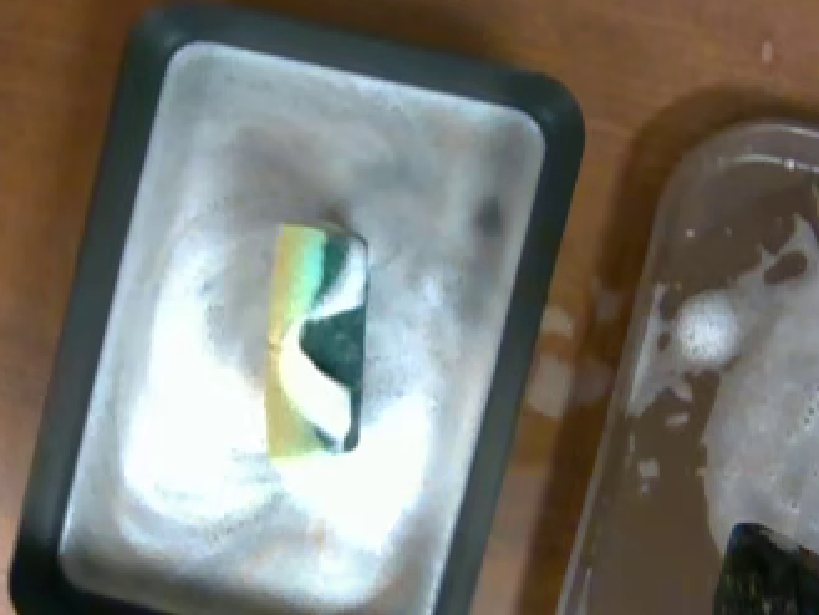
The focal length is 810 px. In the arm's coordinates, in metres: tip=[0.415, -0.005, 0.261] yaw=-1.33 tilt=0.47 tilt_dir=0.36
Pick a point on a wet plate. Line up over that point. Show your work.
Wet plate: at (337, 175)
Going straight down, the gripper lands at: (356, 377)
Error right in the image ≈ -0.010 m
Error up in the image ≈ 0.086 m
Image right, in the arm's axes = (cos(yaw), sin(yaw)) = (cos(-1.33), sin(-1.33)) = (0.238, -0.971)
Image up, in the arm's axes = (-sin(yaw), cos(yaw)) = (0.971, 0.238)
Move = error right × image right + error up × image up = -0.010 × (0.238, -0.971) + 0.086 × (0.971, 0.238) = (0.081, 0.030) m
Goal = tip + move = (0.415, -0.005) + (0.081, 0.030) = (0.496, 0.025) m
Length of the move = √(0.081² + 0.030²) = 0.086 m
Lined up already (within 0.02 m)? 0.086 ≥ 0.02, so no
